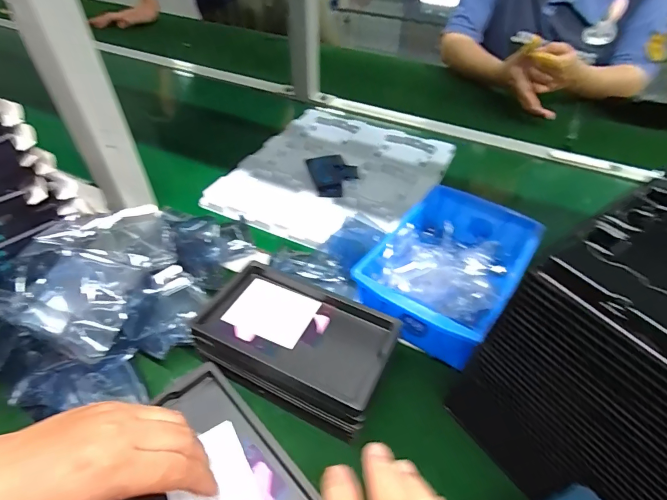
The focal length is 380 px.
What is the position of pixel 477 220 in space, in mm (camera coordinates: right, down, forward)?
(175, -36, 461)

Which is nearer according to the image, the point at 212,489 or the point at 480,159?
the point at 212,489

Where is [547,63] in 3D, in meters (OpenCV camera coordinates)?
(0.390, -0.341, 0.692)

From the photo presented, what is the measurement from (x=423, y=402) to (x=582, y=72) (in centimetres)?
72.2

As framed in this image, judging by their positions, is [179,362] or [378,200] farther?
[378,200]

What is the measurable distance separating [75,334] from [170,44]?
1.042 metres

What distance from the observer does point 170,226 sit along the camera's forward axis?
0.423 metres

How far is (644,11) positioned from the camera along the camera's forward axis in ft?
2.735

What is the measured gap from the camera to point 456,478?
303mm

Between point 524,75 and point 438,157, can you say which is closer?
point 438,157

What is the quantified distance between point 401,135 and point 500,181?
273 millimetres

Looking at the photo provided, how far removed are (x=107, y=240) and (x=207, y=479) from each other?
263 mm

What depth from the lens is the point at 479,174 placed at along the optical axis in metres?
0.816

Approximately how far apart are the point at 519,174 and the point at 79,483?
33.05 inches

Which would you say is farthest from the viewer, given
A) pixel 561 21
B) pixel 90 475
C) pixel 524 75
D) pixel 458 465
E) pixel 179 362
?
pixel 561 21

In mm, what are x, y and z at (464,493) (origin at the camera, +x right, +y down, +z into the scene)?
(103, 190, 294)

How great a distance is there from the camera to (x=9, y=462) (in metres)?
0.203

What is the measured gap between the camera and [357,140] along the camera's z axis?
0.671 m

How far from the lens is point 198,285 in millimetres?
406

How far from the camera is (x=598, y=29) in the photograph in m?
0.856

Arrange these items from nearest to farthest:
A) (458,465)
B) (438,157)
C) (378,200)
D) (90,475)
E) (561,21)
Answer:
(90,475) → (458,465) → (378,200) → (438,157) → (561,21)

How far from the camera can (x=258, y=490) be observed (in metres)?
0.273

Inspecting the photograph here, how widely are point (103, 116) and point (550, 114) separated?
0.745 meters
